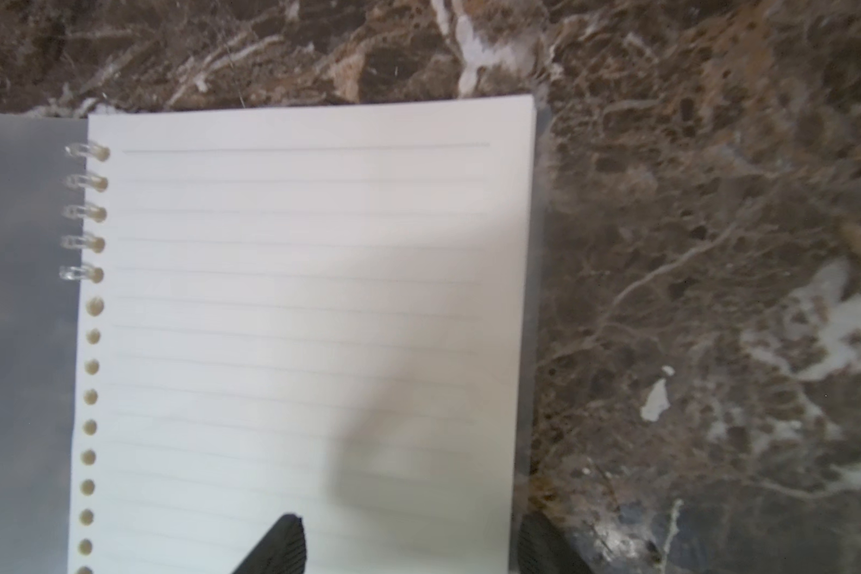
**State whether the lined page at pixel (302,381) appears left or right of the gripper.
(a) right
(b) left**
b

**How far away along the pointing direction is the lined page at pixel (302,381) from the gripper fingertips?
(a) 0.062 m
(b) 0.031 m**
b

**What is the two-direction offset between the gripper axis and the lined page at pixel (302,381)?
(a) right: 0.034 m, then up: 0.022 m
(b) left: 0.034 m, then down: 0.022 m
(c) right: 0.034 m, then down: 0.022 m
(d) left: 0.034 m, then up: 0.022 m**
d

